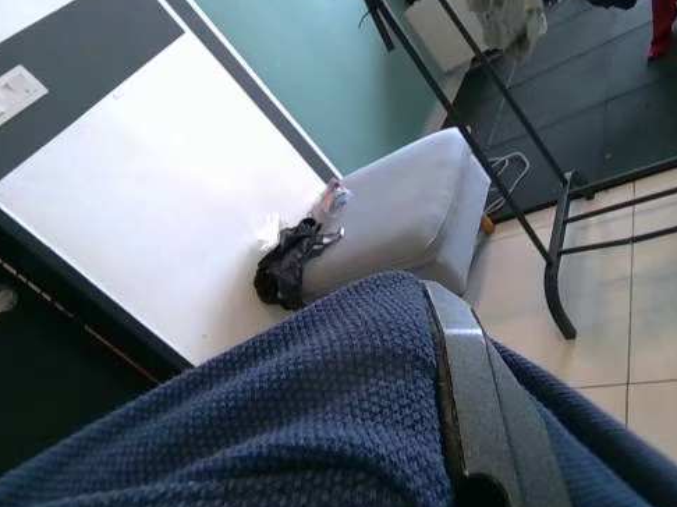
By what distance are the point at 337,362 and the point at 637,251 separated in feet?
4.334

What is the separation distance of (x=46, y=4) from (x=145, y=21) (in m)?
0.243

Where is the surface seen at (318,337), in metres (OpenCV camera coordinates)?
(-0.003, 0.014, 0.093)

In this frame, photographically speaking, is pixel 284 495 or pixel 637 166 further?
pixel 637 166

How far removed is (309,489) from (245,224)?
152.9 centimetres

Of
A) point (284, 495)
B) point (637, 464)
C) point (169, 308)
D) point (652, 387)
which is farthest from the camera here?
point (169, 308)

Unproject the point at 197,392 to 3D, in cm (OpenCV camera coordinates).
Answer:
(-2.4, 2.4, 10.0)

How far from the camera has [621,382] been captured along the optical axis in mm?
1036

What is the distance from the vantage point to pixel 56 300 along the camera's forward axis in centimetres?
133.9

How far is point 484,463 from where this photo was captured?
0.067m

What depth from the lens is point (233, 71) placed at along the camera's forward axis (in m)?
1.653

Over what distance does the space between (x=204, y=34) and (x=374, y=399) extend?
171.5 centimetres

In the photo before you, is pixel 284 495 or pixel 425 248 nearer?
pixel 284 495

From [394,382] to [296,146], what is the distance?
1.726 metres

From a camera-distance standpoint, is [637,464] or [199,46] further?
[199,46]

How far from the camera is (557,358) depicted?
3.835 ft

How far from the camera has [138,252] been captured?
1.358 meters

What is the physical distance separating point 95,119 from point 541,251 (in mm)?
1073

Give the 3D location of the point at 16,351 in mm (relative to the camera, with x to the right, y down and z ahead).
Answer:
(-703, 213, 1278)

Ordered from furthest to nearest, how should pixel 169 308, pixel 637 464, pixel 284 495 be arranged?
pixel 169 308
pixel 637 464
pixel 284 495

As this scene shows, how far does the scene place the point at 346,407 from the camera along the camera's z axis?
0.075m

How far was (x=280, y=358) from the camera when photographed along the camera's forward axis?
9.4cm

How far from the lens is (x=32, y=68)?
1.283 m
